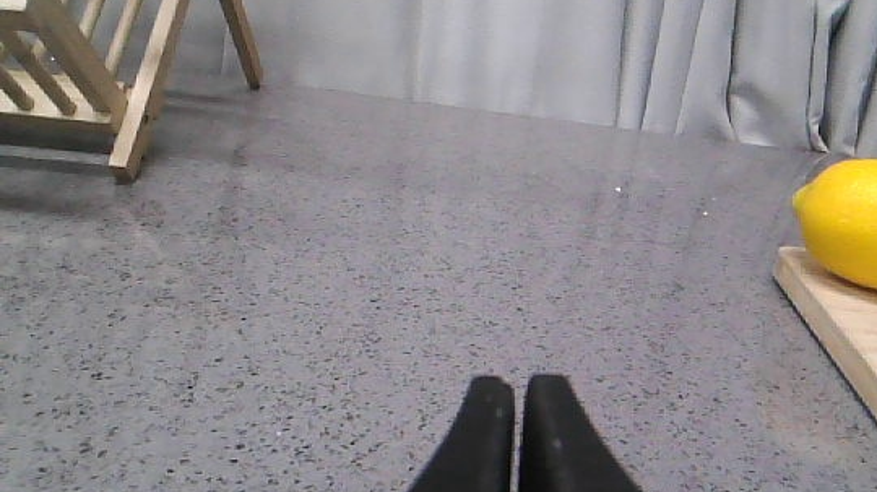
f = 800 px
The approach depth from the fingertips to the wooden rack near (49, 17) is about 0.286 m.
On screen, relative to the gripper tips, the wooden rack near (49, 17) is higher.
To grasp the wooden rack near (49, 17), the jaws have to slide left.
